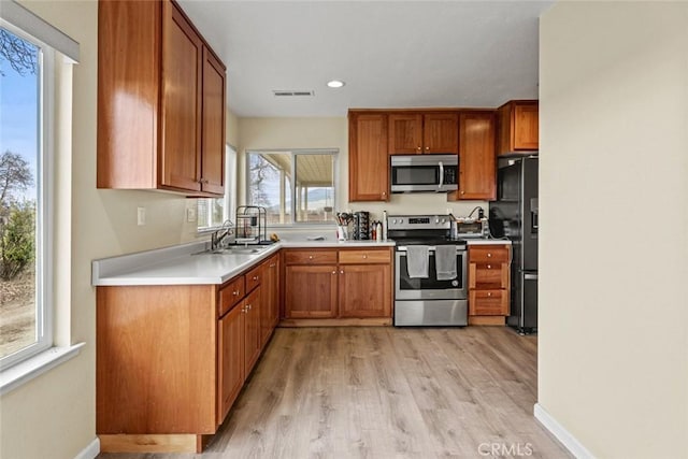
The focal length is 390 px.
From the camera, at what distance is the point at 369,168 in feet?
14.5

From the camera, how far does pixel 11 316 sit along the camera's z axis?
1520 millimetres

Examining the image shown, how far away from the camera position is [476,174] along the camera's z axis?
4.43 m

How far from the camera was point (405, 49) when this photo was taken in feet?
9.16

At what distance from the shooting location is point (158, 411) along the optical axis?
1.93 m

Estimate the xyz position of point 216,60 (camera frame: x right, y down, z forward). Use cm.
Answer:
(-90, -119, 279)

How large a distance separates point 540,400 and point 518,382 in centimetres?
48

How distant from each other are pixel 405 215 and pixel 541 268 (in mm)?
2438

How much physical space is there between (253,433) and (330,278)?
2.11 meters

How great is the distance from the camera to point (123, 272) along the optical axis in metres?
2.10

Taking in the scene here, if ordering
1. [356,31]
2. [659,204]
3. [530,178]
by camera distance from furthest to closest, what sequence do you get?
[530,178], [356,31], [659,204]

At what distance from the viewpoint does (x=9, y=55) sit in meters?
1.49

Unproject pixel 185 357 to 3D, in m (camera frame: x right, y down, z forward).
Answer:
(-0.78, 0.63, 1.94)

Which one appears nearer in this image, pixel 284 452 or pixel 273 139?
pixel 284 452

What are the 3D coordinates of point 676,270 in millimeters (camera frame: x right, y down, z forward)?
(1176, 144, 1394)

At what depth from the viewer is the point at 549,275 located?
2.21 m

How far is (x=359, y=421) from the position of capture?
7.30 ft

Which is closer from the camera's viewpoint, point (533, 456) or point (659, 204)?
point (659, 204)

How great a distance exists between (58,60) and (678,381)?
275 cm

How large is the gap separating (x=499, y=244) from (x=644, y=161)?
2.68 meters

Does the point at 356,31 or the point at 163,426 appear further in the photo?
the point at 356,31

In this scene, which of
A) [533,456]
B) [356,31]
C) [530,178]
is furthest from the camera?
[530,178]

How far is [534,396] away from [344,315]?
2.01m
